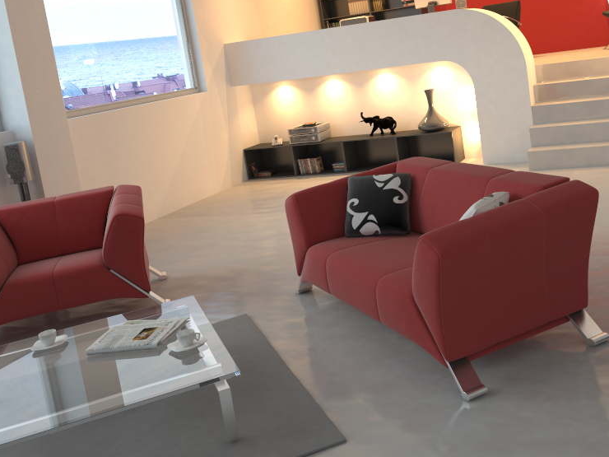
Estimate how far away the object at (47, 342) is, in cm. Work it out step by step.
Edge pixels: (31, 347), (67, 337)
Physical span: about 18.1 cm
Span in pixels = sqrt((67 - 31)^2 + (347 - 337)^2) = 37 px
Focal length: about 730 px
Depth = focal length * physical span / span in pixels = 730 * 18.1 / 37 = 357.1 cm
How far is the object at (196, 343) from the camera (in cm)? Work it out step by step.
Edge pixels: (167, 347), (203, 336)
Physical span: about 16.7 cm
Span in pixels = sqrt((203 - 167)^2 + (347 - 336)^2) = 38 px
Depth = focal length * physical span / span in pixels = 730 * 16.7 / 38 = 320.8 cm
